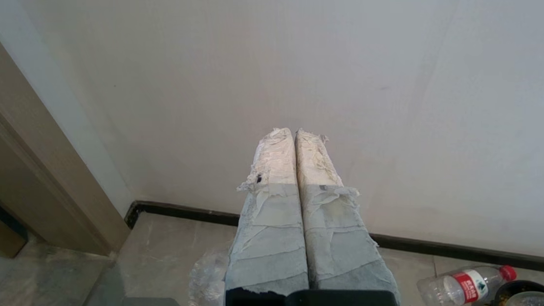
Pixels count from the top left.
1. I'm checking: the red cap near (508, 273) further than 33 cm from the camera? True or false?
True
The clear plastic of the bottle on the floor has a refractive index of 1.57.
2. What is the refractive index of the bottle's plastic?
The bottle's plastic has a refractive index of 1.57.
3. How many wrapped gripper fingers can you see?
Two fingers
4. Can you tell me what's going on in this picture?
A gripper with fingers wrapped in pale, worn tape points toward a plain light wall, with a tiled floor below and a clear plastic bottle lying at the lower right.
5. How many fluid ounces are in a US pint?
16 fluid ounces
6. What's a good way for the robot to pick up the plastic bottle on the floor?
Grip it gently around the middle so the thin plastic doesn't get crushed.
